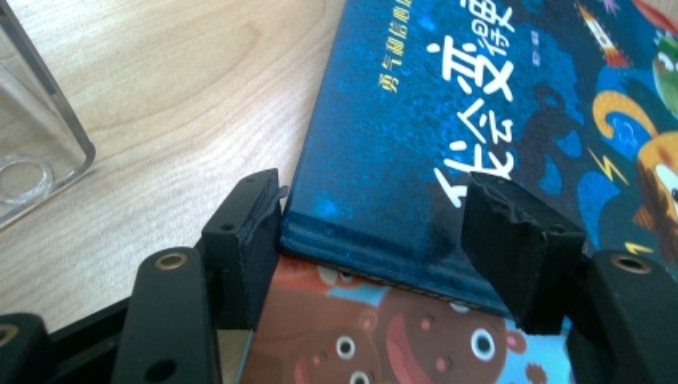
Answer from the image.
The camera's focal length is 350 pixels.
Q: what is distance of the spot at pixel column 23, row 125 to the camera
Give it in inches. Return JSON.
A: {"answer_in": 4.2}
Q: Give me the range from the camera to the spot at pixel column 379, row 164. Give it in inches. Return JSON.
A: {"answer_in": 3.9}
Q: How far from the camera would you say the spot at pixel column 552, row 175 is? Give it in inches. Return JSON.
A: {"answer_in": 4.9}
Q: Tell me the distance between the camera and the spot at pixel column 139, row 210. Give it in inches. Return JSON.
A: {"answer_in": 4.3}
